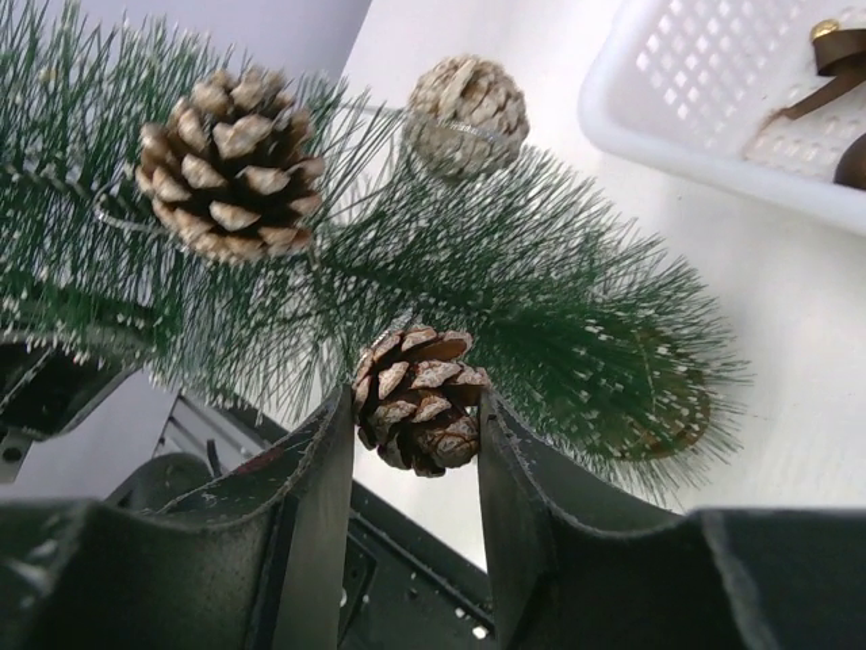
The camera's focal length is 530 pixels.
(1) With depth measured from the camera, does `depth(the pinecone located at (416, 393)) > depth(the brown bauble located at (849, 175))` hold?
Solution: no
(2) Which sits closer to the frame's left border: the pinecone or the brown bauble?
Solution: the pinecone
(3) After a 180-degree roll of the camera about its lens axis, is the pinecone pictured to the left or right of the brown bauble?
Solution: right
